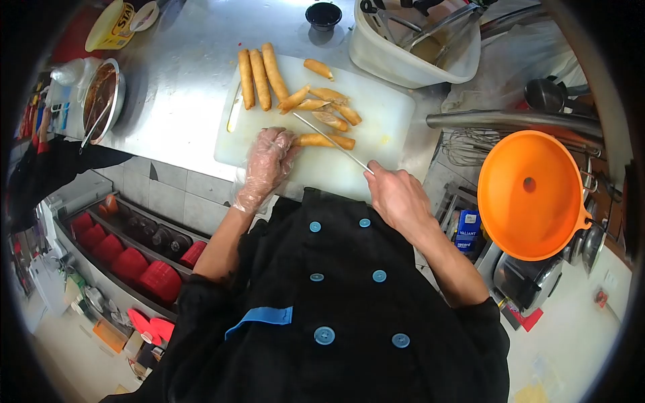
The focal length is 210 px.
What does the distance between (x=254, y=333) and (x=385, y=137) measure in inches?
16.16

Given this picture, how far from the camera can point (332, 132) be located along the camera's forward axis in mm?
391

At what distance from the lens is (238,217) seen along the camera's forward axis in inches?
14.09

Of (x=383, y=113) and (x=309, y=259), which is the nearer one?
(x=309, y=259)

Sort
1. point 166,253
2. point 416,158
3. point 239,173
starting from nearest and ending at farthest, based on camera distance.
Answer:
point 239,173 < point 416,158 < point 166,253

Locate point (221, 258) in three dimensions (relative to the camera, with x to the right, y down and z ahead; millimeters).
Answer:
(-182, 83, 332)

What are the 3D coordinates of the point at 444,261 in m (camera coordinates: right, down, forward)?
(0.189, 0.078, 0.277)

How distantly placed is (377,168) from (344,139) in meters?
0.12

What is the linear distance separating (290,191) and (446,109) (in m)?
0.41

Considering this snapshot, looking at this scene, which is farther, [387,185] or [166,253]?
[166,253]

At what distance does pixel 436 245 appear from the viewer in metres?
0.28

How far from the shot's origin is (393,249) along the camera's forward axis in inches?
12.46

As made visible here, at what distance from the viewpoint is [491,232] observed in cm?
19.1

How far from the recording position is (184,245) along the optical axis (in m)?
1.15

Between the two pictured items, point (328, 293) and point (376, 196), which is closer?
point (328, 293)

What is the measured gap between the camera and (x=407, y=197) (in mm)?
276

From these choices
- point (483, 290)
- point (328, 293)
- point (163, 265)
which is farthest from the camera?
point (163, 265)

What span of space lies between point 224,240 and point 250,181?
0.385ft

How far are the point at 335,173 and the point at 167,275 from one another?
3.690ft

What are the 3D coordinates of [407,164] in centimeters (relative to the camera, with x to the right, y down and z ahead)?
(19.2, -10.7, 43.3)

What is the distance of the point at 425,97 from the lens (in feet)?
1.22

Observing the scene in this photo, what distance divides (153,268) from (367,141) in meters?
1.33

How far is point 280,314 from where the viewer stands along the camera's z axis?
0.641 feet
